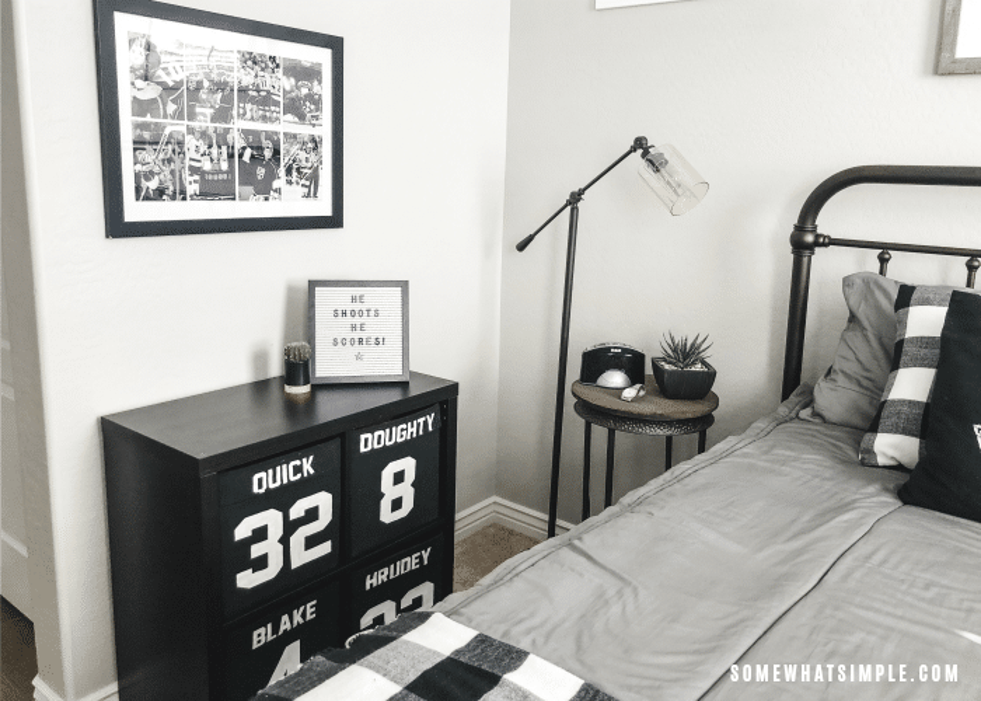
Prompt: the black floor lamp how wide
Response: Around 0.41 metres, I'd say.

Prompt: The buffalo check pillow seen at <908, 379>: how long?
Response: My estimate is 0.45 metres.

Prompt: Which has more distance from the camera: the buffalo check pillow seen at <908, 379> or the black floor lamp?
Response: The black floor lamp, I'd say.

